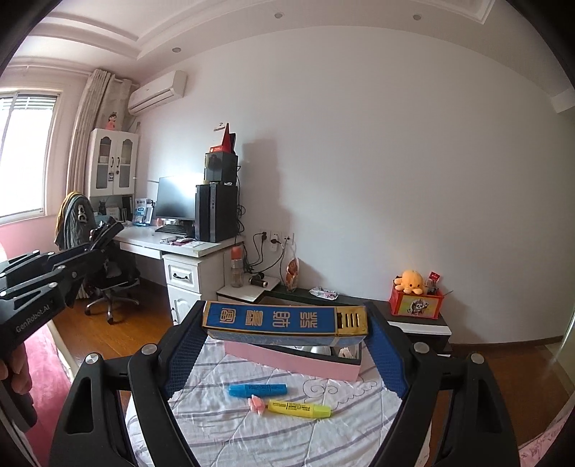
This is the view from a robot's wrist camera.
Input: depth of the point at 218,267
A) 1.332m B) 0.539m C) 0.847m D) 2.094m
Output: A) 1.332m
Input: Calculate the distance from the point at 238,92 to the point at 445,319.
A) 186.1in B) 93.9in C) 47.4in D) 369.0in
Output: B) 93.9in
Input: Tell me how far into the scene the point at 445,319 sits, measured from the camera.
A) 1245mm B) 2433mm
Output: A) 1245mm
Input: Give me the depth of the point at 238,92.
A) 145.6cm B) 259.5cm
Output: A) 145.6cm
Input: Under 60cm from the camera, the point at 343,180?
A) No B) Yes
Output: A) No
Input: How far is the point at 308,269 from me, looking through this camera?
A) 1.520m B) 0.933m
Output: A) 1.520m
